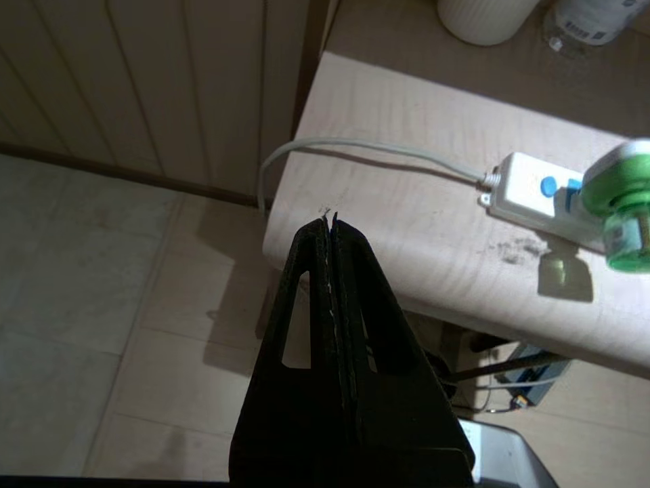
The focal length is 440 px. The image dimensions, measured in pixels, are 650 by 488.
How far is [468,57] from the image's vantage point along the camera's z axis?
47.3 cm

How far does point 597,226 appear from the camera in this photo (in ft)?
1.227

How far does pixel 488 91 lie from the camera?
1.515 feet

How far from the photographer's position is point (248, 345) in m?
1.084

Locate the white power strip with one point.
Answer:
[523,190]

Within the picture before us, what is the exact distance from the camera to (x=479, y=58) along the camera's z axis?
0.473m
